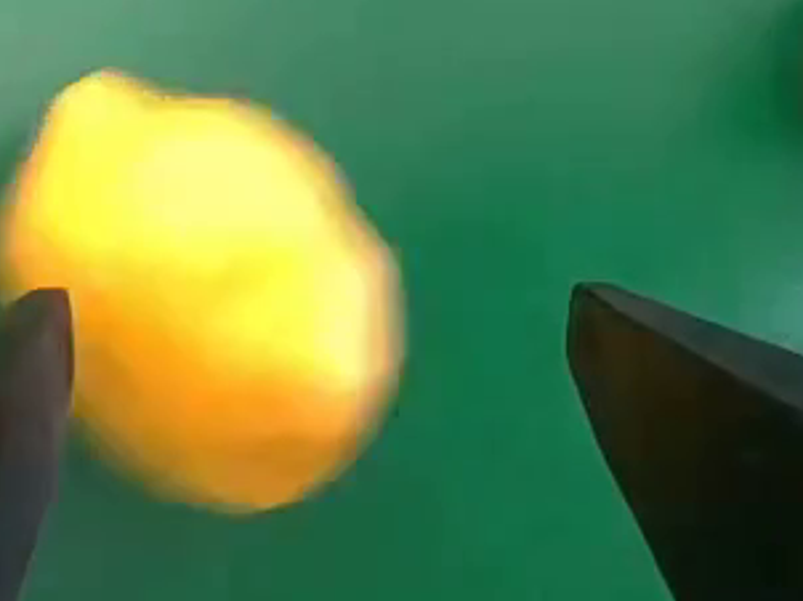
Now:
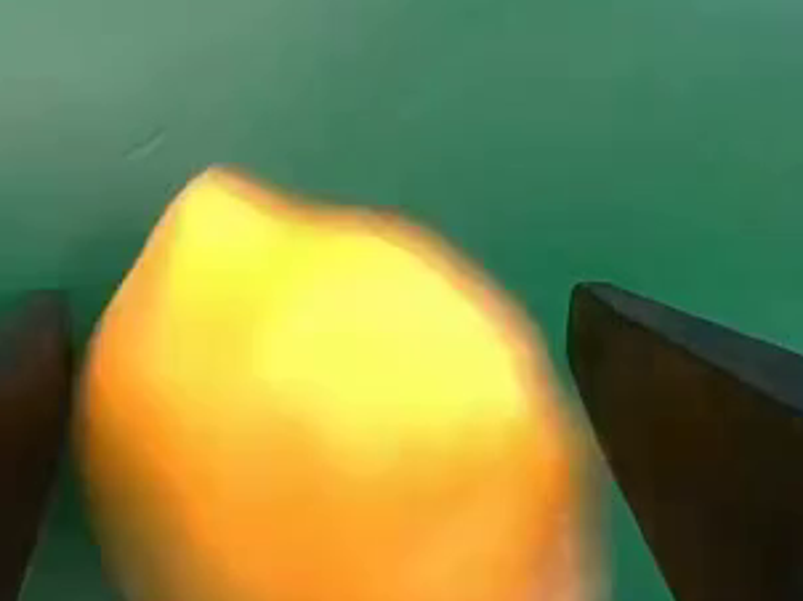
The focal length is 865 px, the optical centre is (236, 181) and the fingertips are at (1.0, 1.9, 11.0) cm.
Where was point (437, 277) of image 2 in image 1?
[279, 155]
